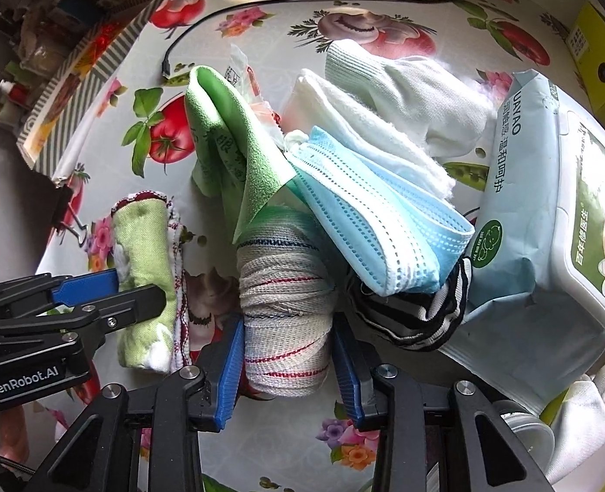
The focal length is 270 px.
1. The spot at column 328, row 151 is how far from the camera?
10 centimetres from the camera.
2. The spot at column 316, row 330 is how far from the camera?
10 centimetres from the camera.
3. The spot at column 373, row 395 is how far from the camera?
7 centimetres from the camera.
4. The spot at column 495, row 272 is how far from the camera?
9 centimetres from the camera.
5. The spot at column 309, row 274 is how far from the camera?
10 centimetres from the camera.
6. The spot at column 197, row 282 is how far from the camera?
16 centimetres from the camera.
